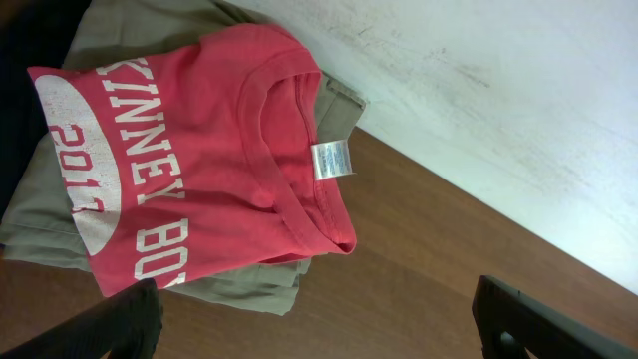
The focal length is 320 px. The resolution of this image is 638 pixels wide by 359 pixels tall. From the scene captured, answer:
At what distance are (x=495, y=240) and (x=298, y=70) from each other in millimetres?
407

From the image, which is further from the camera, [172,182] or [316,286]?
[316,286]

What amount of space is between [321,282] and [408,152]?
0.723 feet

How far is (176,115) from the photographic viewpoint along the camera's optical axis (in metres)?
0.284

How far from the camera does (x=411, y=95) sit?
36.4cm

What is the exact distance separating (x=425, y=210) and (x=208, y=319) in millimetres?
314

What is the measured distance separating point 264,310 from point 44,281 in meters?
0.199

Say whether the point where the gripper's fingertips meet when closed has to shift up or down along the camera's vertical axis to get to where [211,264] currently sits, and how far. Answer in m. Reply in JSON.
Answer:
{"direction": "down", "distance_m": 0.039}

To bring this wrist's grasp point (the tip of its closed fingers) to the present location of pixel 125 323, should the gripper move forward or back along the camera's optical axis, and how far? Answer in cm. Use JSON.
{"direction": "back", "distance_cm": 1.7}

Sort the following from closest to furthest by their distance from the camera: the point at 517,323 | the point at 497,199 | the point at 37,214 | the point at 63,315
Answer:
the point at 517,323 < the point at 37,214 < the point at 63,315 < the point at 497,199

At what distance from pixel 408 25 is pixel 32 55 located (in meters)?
0.349

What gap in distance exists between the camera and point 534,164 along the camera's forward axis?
1.276 ft

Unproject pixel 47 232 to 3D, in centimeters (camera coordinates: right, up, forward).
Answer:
(-22.0, -4.2, 25.8)

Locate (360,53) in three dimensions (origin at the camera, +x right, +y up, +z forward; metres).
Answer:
(0.042, 0.132, 0.336)

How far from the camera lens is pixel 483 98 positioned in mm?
329

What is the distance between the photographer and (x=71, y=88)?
0.251 meters

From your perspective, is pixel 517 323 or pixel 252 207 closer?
pixel 517 323

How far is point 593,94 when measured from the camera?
0.923 feet

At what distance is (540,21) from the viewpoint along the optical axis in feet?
0.800

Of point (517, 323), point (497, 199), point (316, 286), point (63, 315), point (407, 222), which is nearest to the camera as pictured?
point (517, 323)

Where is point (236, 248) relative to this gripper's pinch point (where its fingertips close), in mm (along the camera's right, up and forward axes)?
(-73, -27, 191)

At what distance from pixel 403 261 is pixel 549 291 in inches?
11.45

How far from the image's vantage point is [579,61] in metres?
0.260

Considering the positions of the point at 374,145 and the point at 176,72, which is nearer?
the point at 176,72

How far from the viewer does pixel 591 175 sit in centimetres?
37.1

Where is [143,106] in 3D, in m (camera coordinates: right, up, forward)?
(-0.151, 0.063, 0.274)

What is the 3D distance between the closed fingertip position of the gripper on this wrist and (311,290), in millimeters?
298
